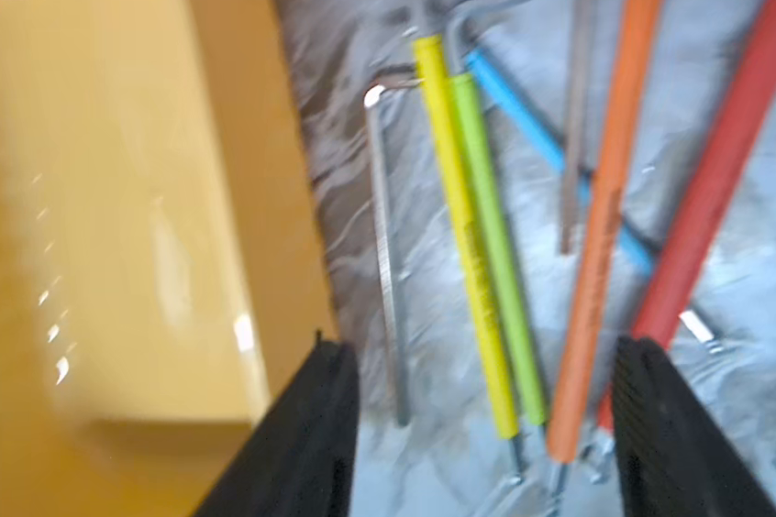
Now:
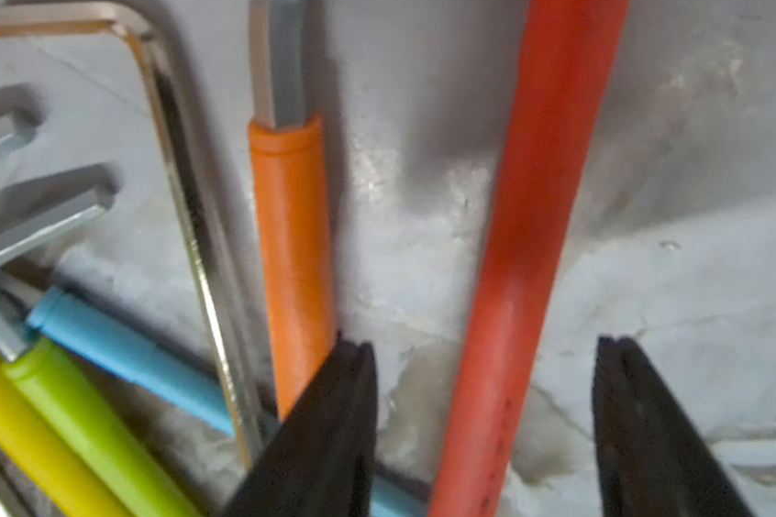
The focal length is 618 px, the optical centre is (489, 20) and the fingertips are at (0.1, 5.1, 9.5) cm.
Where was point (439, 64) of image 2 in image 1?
out of view
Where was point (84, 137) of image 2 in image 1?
out of view
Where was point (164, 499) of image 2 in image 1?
[494, 205]
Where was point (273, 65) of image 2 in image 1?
out of view
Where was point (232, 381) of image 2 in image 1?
[563, 133]
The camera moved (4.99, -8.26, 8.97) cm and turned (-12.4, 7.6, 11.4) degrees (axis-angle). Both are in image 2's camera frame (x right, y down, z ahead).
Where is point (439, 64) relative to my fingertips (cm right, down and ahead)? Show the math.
In image 1: out of view, so can't triangulate
Estimated depth ≈ 10.3 cm
Right of the camera = (x - centre x) × depth / focal length = (439 - 489) × 10.3 / 618 = -0.8 cm
Down from the camera = (y - centre y) × depth / focal length = (64 - 20) × 10.3 / 618 = 0.7 cm
Offset = (right, down, depth) - fingertips = (-0.8, 0.7, 10.3) - (0.1, 5.1, 9.5) = (-0.9, -4.4, 0.8) cm
Between the fingers? no
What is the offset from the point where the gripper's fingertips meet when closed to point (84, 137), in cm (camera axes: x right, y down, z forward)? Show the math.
In image 1: out of view, so can't triangulate
Estimated depth ≈ 11.1 cm
Right of the camera = (x - centre x) × depth / focal length = (84 - 489) × 11.1 / 618 = -7.3 cm
Down from the camera = (y - centre y) × depth / focal length = (137 - 20) × 11.1 / 618 = 2.1 cm
Offset = (right, down, depth) - fingertips = (-7.3, 2.1, 11.1) - (0.1, 5.1, 9.5) = (-7.4, -3.0, 1.6) cm
Between the fingers? no
